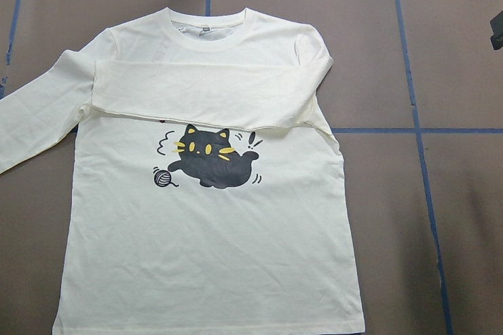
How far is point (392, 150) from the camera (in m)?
0.889
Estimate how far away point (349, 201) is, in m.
0.852
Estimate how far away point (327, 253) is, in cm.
81.6
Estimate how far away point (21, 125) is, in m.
0.896
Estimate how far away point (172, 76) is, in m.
0.936
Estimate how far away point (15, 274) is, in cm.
79.6
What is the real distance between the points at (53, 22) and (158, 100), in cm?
29.0
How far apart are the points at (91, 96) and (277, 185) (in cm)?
39.0
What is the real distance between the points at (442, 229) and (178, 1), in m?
0.691
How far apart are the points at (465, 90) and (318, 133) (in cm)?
31.3
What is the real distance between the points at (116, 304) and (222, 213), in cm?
23.6
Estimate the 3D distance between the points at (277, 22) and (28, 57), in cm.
50.7
